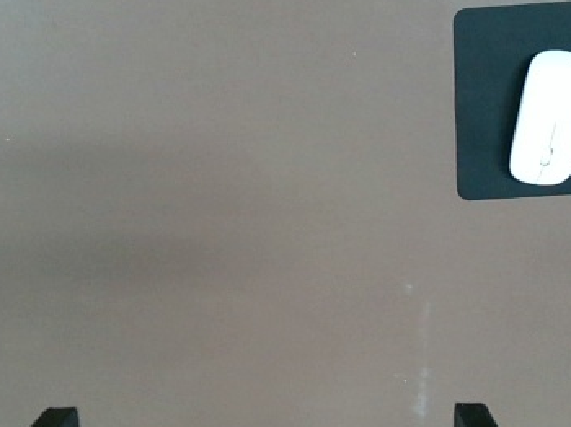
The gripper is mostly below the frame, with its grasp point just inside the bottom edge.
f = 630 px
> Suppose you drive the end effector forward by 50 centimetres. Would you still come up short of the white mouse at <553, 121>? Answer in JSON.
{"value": false}
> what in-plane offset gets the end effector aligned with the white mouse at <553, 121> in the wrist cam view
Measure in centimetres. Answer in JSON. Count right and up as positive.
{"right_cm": 20.8, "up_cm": 7.8}
